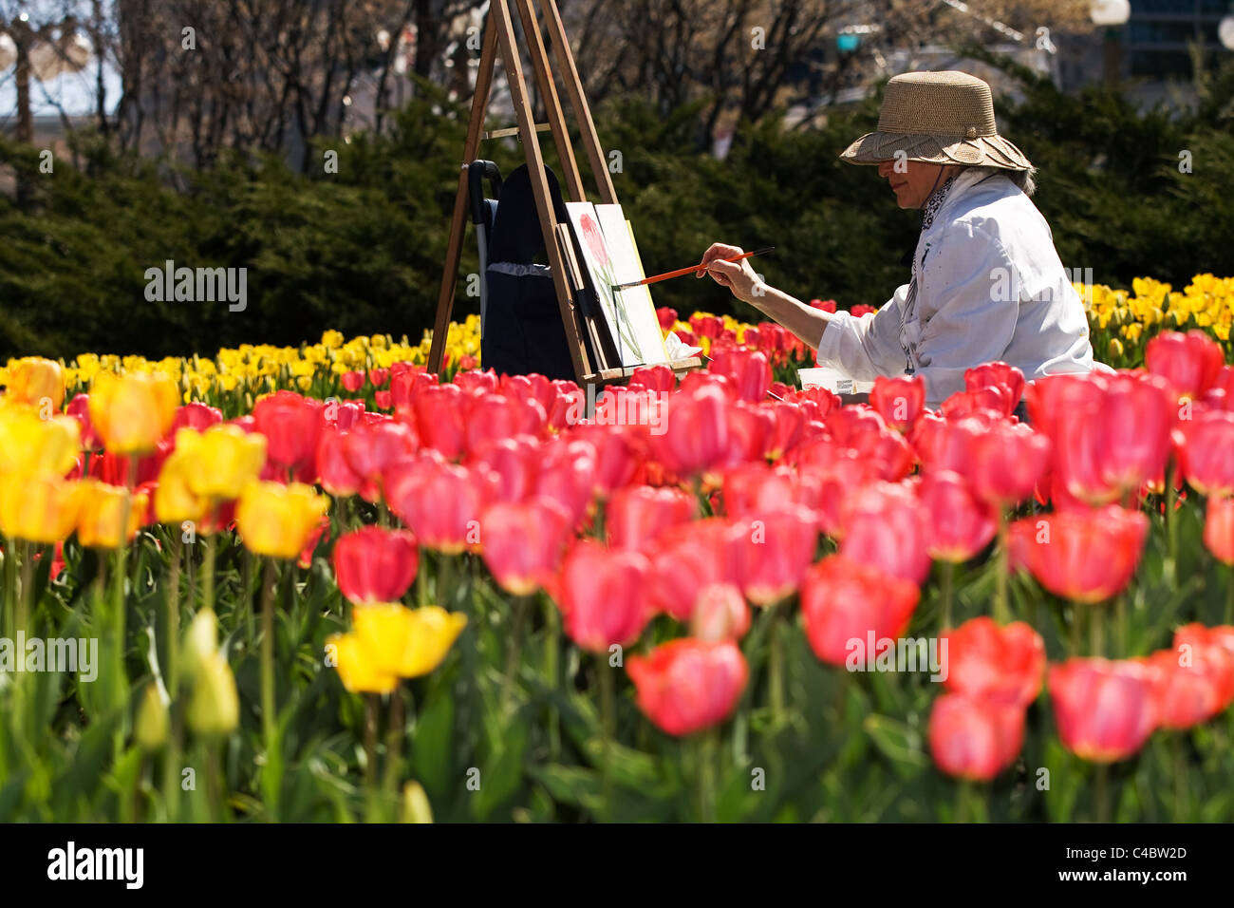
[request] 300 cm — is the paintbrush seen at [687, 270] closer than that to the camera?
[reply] No.
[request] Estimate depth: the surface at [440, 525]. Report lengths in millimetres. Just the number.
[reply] 2709
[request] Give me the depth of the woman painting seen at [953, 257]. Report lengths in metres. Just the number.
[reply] 4.328
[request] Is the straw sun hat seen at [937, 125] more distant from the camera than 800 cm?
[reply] No.
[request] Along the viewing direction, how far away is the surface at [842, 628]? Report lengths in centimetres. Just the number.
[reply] 253.0
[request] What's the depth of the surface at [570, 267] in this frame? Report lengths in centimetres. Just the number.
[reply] 483.5
